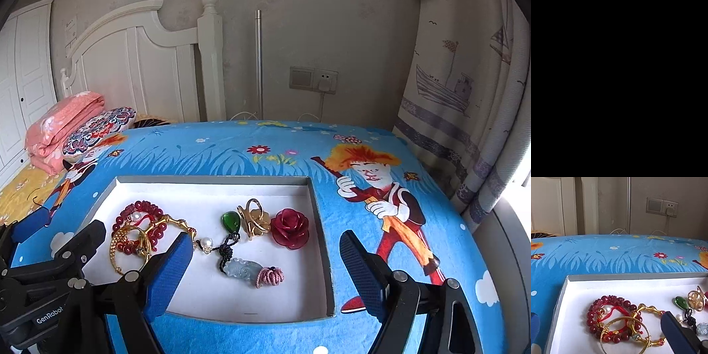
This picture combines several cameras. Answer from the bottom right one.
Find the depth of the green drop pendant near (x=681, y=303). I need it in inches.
9.0 in
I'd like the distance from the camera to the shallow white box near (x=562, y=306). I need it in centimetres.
19.6 cm
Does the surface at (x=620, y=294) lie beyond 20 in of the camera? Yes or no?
no
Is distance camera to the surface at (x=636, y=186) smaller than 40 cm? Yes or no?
no
